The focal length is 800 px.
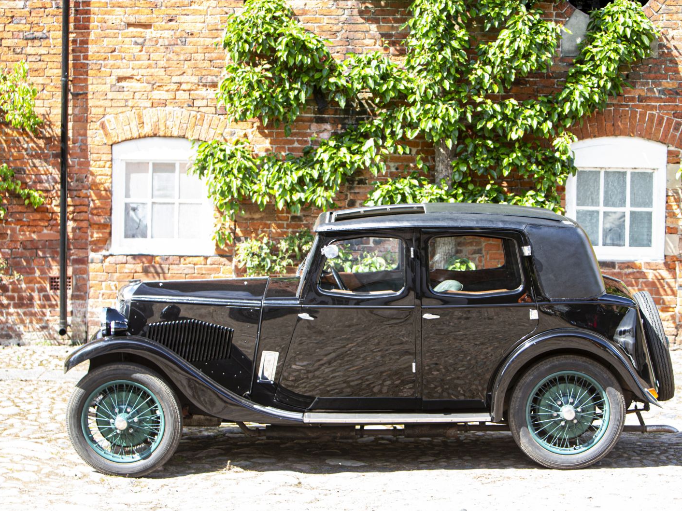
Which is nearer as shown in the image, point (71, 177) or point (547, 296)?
point (547, 296)

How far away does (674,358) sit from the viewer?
28.2ft

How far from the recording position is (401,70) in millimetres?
8695

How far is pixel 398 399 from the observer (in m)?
5.14

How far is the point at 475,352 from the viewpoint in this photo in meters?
5.12

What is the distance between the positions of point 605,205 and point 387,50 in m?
3.07

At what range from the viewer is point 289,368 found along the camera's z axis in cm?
515

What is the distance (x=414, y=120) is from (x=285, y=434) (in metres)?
4.35

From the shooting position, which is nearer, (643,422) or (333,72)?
(643,422)

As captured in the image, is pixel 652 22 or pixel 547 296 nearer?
pixel 547 296

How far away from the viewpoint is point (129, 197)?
30.6 feet

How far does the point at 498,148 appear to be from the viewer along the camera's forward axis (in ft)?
28.7

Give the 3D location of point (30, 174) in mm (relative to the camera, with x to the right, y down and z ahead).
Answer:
(-3496, -918, 9280)

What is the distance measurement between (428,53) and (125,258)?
4.06 meters

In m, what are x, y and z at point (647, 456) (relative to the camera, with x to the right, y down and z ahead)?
(2.12, 1.39, 5.47)

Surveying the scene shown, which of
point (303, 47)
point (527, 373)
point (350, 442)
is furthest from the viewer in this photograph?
point (303, 47)

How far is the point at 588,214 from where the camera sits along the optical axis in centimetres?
910

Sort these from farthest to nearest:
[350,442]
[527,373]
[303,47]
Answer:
[303,47]
[350,442]
[527,373]

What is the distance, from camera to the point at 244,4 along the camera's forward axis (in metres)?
9.12

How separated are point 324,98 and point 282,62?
699mm

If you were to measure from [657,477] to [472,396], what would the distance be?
1.25 m

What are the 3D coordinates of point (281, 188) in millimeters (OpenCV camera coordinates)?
(-640, -720, 8707)

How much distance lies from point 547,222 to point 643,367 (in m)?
1.12
